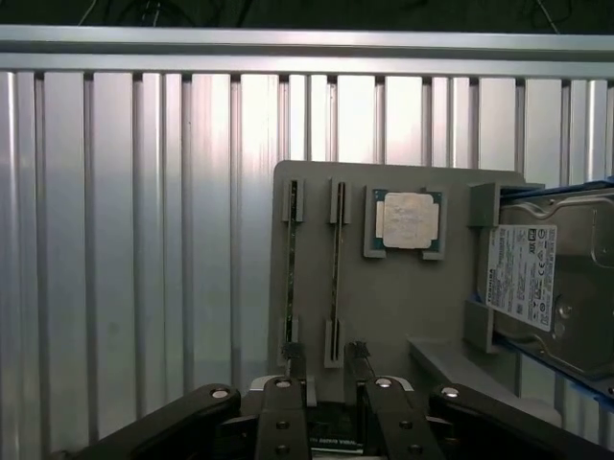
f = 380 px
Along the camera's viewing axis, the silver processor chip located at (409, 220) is 0.295 meters out.
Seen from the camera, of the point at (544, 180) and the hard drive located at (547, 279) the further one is the point at (544, 180).
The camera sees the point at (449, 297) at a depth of 0.309 meters.
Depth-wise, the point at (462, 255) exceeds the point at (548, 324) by 0.093 meters.
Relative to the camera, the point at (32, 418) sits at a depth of 0.313 meters.
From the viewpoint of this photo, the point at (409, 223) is 0.295 meters away.
